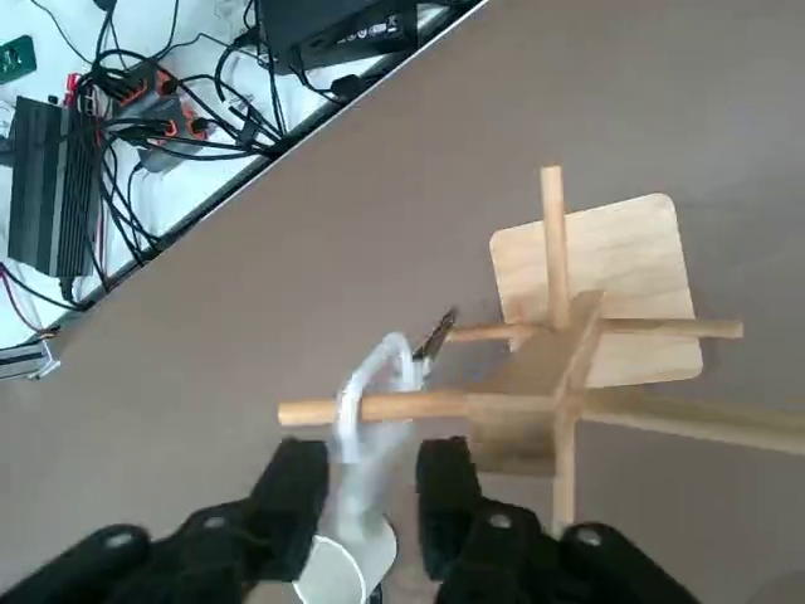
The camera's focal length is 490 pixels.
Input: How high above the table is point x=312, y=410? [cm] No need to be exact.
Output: Roughly 33 centimetres.
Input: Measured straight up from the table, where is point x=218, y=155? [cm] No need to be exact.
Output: Roughly 0 centimetres.
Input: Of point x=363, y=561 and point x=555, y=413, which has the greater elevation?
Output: Point x=555, y=413.
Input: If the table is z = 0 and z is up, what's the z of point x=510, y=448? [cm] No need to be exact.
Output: Roughly 34 centimetres.
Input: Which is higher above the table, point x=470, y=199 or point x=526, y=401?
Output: Point x=526, y=401.
